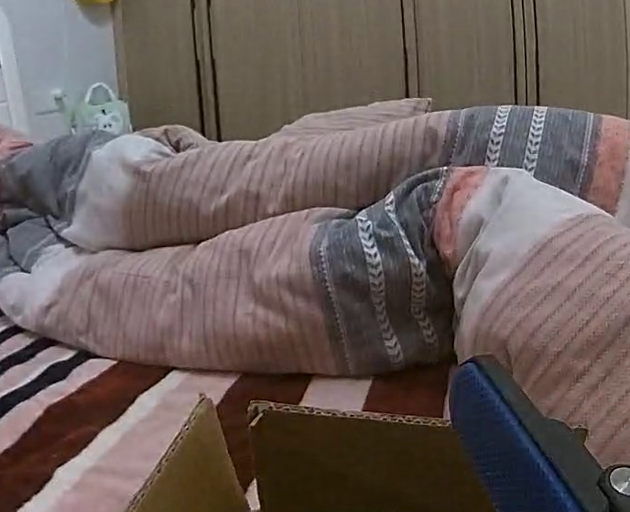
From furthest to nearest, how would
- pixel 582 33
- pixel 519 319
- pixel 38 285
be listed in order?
pixel 582 33 → pixel 38 285 → pixel 519 319

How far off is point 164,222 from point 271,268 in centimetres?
18.5

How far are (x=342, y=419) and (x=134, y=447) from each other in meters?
0.316

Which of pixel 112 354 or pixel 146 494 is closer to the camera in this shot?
pixel 146 494

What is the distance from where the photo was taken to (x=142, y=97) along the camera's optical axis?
2.330m

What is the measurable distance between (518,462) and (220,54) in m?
2.289

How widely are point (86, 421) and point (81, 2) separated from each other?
2090 mm

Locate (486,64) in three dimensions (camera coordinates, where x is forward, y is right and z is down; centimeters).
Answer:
(192.4, 65.2, -67.4)

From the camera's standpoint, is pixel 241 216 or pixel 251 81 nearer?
pixel 241 216

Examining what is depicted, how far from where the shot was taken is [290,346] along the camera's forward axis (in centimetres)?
55.3

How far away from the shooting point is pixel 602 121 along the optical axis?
564mm

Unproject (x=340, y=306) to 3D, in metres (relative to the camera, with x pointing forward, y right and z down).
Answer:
(0.540, 0.025, 0.048)

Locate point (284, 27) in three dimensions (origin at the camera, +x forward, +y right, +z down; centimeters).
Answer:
(206.8, -10.0, -88.4)

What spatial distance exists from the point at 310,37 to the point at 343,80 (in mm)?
210

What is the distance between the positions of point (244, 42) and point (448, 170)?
1.792m

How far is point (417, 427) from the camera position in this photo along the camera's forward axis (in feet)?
0.652

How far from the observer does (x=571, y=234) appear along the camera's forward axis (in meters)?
0.398

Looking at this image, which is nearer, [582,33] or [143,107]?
[582,33]

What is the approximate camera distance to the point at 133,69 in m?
2.294

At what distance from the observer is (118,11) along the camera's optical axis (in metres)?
2.212

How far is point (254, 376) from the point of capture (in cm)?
57.3

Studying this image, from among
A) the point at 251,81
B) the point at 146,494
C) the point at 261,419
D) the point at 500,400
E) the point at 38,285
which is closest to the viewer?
the point at 500,400

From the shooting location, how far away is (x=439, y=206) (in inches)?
21.12
